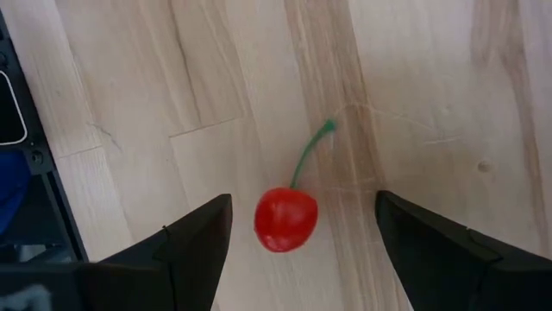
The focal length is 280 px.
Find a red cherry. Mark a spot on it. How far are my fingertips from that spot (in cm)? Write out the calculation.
Where the fingertips would meet: at (304, 204), depth: about 10.9 cm
Red cherry: at (286, 214), depth: about 10.0 cm
Forward = object depth - fingertip depth = 10.0 - 10.9 = -0.9 cm
Right of the fingertips: about -0.7 cm
Down from the fingertips: about 0.2 cm
Straight-line distance = sqrt(forward^2 + right^2 + down^2) = sqrt((-0.9)^2 + (-0.7)^2 + 0.2^2) = 1.2 cm
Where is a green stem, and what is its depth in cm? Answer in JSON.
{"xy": [329, 128], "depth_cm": 9.9}
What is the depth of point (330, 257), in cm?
11.3
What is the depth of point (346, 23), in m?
0.089
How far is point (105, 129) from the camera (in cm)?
13.1
